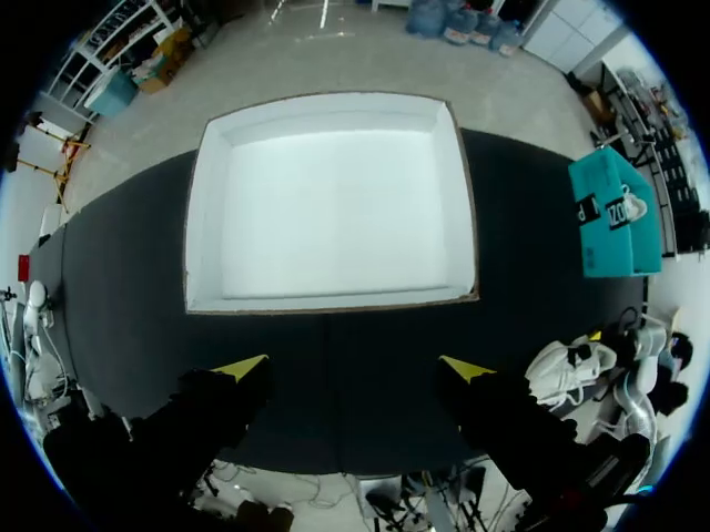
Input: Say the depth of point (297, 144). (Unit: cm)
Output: Estimated at 35.4 cm.
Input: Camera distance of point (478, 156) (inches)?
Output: It's about 14.1 in away.
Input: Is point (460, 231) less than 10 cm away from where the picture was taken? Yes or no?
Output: No
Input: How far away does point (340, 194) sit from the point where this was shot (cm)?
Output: 35.5 cm, roughly.
